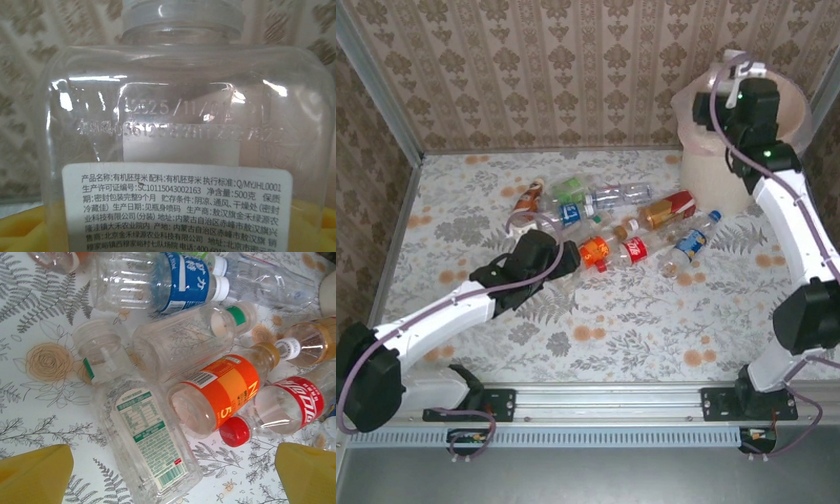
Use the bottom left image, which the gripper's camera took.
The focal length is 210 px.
<question>Would a 9 cm advance of the TCP along its approach vector fall short of the plastic bottles seen at (126, 280)? (yes/no)</question>
<answer>yes</answer>
<question>Tell me the sideways offset of the plastic bottles seen at (126, 280) relative to the end effector. Answer in centimeters. Use a full sentence.</question>
<answer>Seen from the wrist camera, the plastic bottles seen at (126, 280) are offset from the fingertips by 4.2 cm to the left.</answer>
<question>up or down in the picture so the gripper points at the plastic bottles seen at (126, 280)
Use a full sentence.</question>
<answer>From the wrist cam's viewpoint, getting the tool on the plastic bottles seen at (126, 280) means going up.</answer>
